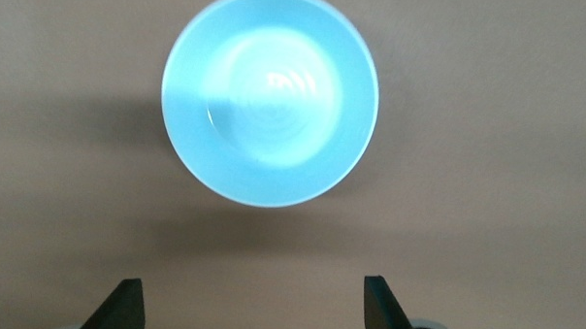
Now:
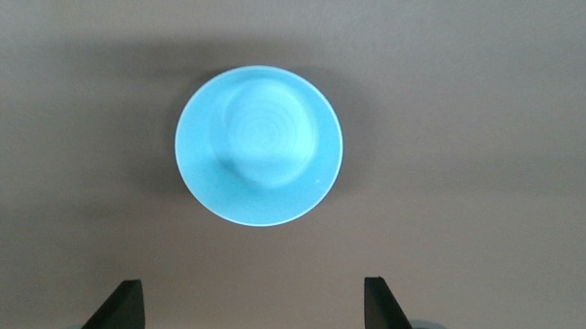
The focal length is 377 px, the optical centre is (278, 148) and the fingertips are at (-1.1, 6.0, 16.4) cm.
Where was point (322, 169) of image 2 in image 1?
[346, 141]
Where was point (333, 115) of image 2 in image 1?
[368, 63]
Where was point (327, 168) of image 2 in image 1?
[353, 138]
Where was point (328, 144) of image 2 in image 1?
[358, 104]
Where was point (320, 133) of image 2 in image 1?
[347, 90]
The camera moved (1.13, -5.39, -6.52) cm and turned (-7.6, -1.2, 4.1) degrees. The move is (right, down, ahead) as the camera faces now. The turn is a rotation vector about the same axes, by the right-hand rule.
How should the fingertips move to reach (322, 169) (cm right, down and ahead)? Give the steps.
Match in image 1: (346, 141)
Lens distortion: small
With the camera's turn undone = (346, 141) rotated by (7.6, 1.2, -4.1) degrees = (353, 85)
Parallax in y = 85 - 169 = -84 px
Pixels from centre = 85 - 148 = -63 px
Depth = (focal length · move down - pixels from centre · move ahead) / parallax = (377 · (-5.39) - (-63) · (-6.52)) / (-84) = (-2032.03 - 410.76) / (-84) = -2442.79 / (-84) = 29.1 cm
Right of the camera = (x - centre x) · depth / focal length = (322 - 278) · 29.1 / 377 = 3.4 cm
Down from the camera = (y - centre y) · depth / focal length = (169 - 148) · 29.1 / 377 = 1.6 cm
Offset = (right, down, depth) - fingertips = (3.4, 1.6, 29.1) - (-1.1, 6.0, 16.4) = (4.5, -4.4, 12.7) cm
If I closed now, would that point be between the fingertips? no
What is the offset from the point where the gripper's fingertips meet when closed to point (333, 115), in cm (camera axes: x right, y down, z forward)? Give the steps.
Match in image 1: (368, 63)
Lens distortion: small
With the camera's turn undone = (368, 63) rotated by (7.6, 1.2, -4.1) degrees = (372, 1)
Parallax in y = 1 - 115 = -114 px
Pixels from centre = 1 - 148 = -147 px
Depth = (focal length · move down - pixels from centre · move ahead) / parallax = (377 · (-5.39) - (-147) · (-6.52)) / (-114) = (-2032.03 - 958.44) / (-114) = -2990.47 / (-114) = 26.2 cm
Right of the camera = (x - centre x) · depth / focal length = (333 - 278) · 26.2 / 377 = 3.8 cm
Down from the camera = (y - centre y) · depth / focal length = (115 - 148) · 26.2 / 377 = -2.3 cm
Offset = (right, down, depth) - fingertips = (3.8, -2.3, 26.2) - (-1.1, 6.0, 16.4) = (4.9, -8.3, 9.8) cm
If I closed now, would that point be between the fingertips? no
